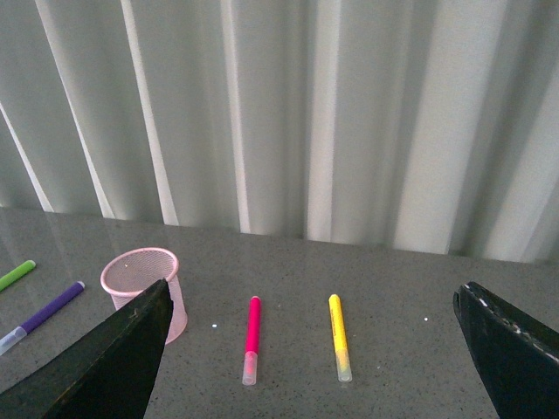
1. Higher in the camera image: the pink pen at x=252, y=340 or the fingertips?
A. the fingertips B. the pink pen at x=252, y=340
A
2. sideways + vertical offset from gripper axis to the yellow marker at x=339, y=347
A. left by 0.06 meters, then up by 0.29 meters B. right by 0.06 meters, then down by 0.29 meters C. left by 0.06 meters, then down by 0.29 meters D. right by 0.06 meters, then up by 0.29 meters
B
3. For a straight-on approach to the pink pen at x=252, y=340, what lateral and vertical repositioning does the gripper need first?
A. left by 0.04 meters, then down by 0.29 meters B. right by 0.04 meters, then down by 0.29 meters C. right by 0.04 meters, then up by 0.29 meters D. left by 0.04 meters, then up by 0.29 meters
A
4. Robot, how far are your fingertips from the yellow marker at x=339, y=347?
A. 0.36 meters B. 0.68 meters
A
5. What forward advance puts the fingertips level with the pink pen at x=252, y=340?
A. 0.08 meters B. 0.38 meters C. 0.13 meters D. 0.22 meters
D
